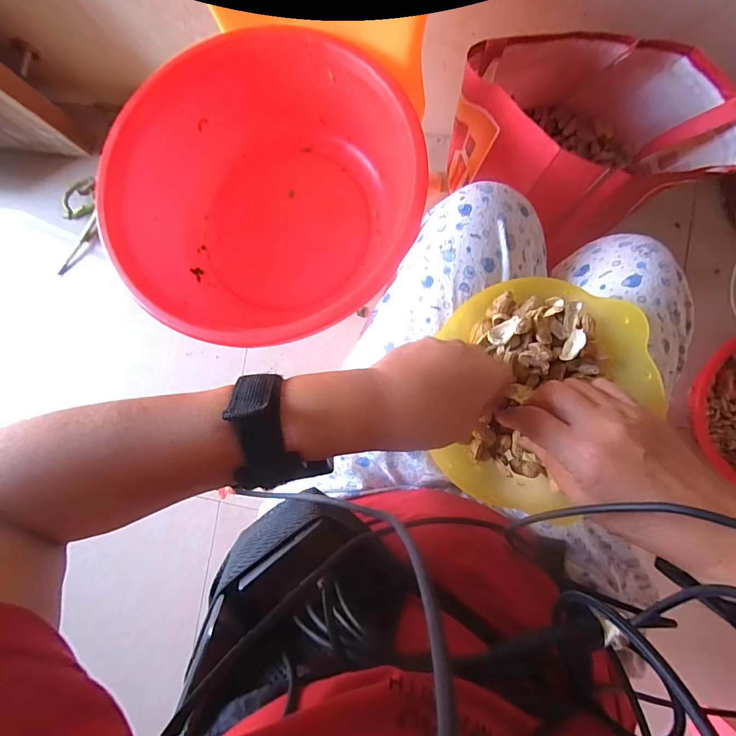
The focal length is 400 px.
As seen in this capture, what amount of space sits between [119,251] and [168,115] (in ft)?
0.595

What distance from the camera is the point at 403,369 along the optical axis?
0.792ft

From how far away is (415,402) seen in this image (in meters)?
0.229

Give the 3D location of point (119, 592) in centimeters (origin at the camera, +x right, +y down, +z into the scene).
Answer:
(-50.5, 45.6, 81.8)

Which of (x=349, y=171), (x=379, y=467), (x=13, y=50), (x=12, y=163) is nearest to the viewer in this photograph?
(x=379, y=467)

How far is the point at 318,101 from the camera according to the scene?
539mm

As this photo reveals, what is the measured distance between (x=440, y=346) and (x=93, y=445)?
199 millimetres

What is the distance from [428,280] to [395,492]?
198mm

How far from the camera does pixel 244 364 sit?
2.678 ft

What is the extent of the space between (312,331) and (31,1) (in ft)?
3.034

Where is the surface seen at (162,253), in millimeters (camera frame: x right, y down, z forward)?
(-265, -148, 519)

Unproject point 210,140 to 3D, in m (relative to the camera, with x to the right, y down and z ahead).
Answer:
(-0.212, -0.306, 0.542)

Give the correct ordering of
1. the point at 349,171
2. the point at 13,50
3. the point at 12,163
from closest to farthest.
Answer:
1. the point at 349,171
2. the point at 13,50
3. the point at 12,163

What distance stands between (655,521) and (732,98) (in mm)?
528

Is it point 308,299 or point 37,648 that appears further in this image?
point 308,299

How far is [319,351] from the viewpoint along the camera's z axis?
0.811m

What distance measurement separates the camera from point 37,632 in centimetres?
15.6

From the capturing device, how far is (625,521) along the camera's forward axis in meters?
0.246

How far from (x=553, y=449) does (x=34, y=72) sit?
1130mm

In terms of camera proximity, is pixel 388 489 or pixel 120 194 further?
pixel 120 194

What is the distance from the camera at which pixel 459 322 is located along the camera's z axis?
356 mm

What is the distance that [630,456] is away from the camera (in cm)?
24.0
